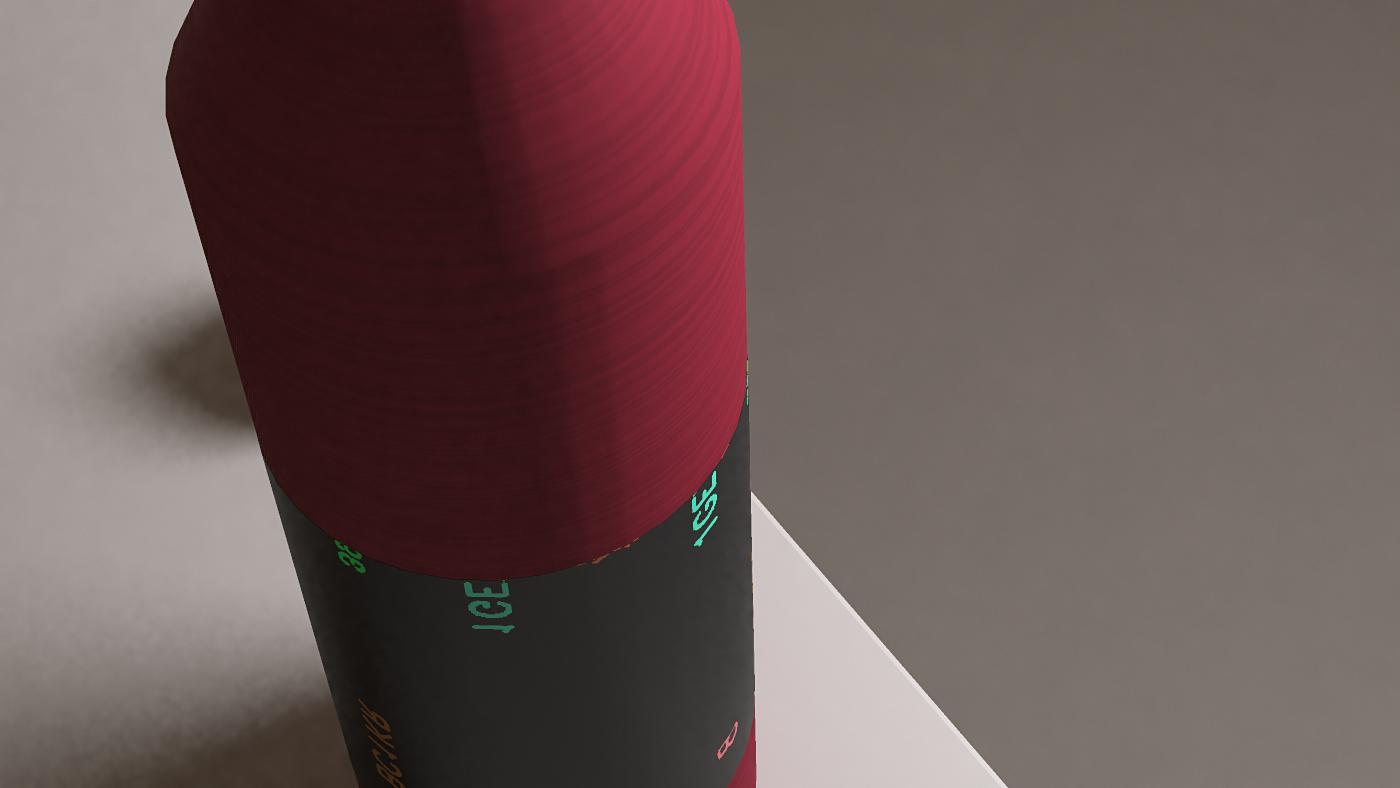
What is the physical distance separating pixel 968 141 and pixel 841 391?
21.3 centimetres

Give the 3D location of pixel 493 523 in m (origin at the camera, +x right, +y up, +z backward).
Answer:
(-0.033, -0.021, -0.408)

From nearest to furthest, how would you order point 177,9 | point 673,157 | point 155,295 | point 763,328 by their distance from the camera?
1. point 673,157
2. point 155,295
3. point 177,9
4. point 763,328

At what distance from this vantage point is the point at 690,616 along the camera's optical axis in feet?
1.505

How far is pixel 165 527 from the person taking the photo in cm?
61.7

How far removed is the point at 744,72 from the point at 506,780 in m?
1.189

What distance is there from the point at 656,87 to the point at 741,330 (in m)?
0.072

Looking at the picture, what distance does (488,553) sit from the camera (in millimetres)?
415

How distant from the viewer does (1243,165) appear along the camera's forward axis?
1572 mm

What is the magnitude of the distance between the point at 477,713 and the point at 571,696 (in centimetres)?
1.8

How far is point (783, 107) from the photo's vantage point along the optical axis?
1.613 meters

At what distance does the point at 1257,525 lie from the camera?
1.412m

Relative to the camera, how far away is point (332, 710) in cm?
58.5

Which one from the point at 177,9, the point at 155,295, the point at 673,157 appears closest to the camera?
the point at 673,157

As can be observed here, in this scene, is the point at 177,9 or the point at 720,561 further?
the point at 177,9

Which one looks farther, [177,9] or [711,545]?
[177,9]

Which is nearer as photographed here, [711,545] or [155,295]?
[711,545]

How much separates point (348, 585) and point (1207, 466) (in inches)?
41.66

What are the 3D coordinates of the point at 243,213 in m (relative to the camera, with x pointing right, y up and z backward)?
(-0.066, 0.026, -0.365)

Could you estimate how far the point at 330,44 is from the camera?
34.7cm

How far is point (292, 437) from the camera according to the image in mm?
409

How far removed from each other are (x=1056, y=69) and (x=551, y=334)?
129.4 cm

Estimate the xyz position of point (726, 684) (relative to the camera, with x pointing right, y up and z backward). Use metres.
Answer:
(0.005, -0.057, -0.494)
